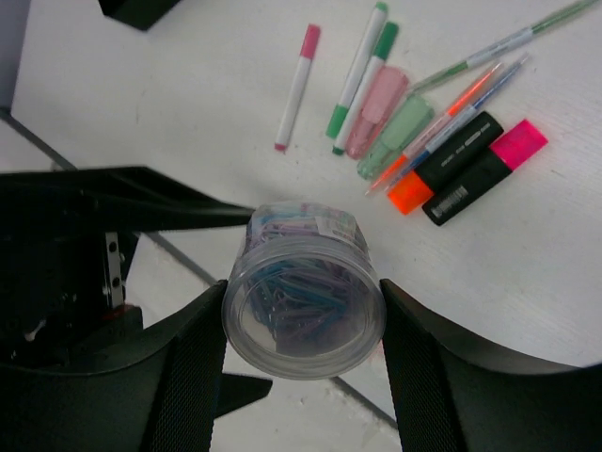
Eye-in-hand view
For a vector drawn from the pink highlighter at 389,85 to the orange pen at 482,84 in image coordinates, does its horizontal component point left or right?
Answer:
right
Were this image turned on its side clockwise, would the pink highlighter at 389,85 be shown below or above the orange pen at 482,84?
Answer:
above
If you stood opposite the camera facing the lens, which side is the green highlighter at 415,115 on, left or right?
Answer:
left
Starting from the centre of the picture, which direction leads toward the blue pen at 467,115, right or left?
Answer:
right
If every pixel's x were replaced by width minus x, which side would the blue pen at 467,115 land on, right or left?
Answer:
left
